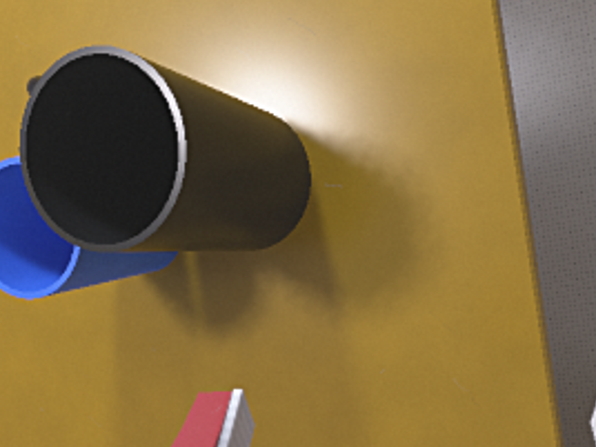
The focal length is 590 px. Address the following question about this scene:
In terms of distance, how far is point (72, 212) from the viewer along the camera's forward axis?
29.0 cm

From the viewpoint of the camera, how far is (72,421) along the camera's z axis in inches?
16.39

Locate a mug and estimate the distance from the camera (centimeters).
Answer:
(127, 159), 33.3 centimeters

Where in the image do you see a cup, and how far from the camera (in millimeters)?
(34, 247), 352 millimeters

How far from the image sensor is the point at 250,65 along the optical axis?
362 mm

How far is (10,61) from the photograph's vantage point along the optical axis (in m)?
0.441

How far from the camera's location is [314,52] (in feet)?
1.127
